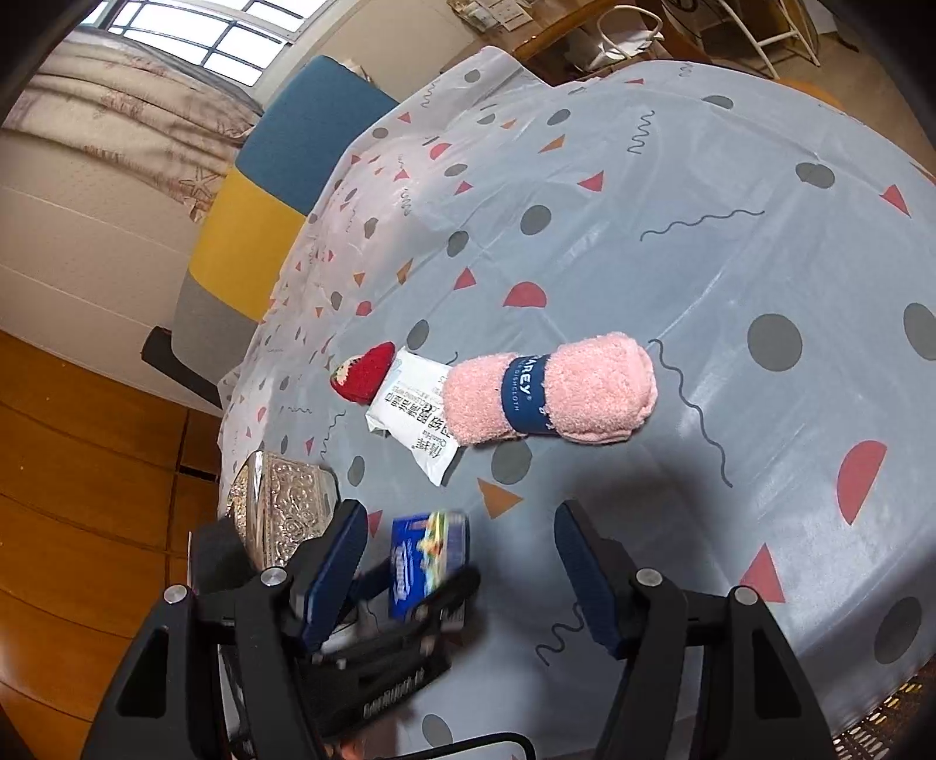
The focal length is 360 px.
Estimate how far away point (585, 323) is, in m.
0.212
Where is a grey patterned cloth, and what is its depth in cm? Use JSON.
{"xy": [713, 214], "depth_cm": 15.8}
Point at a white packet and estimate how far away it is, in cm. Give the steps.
Position in the image: (408, 402)
Opposite edges: (404, 445), (446, 365)
Apparent span = √((446 − 404)² + (445 − 365)²) = 90 px
Actual span ≈ 6.7 cm
Distance = focal length × actual span ÷ apparent span = 360 × 6.7 ÷ 90 = 26.8 cm
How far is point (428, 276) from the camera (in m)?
0.361
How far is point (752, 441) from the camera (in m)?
0.124
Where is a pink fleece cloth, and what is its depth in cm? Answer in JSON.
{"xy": [599, 383], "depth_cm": 15.5}
